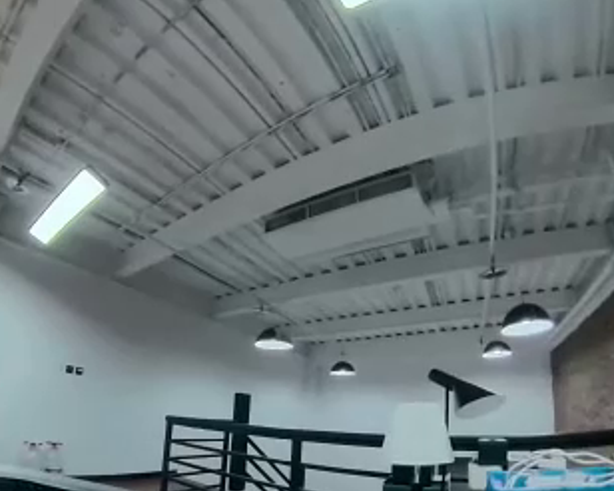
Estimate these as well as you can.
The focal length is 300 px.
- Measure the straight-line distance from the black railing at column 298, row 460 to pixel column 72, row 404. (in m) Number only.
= 2.62
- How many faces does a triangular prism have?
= Five
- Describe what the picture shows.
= It looks up at the inside of a room with a high white ceiling, exposed beams, hanging dome lamps, a black railing and a couple of lamps near the bottom.
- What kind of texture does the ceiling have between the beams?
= Ridged, with parallel grooves
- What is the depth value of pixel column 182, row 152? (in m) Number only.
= 2.28
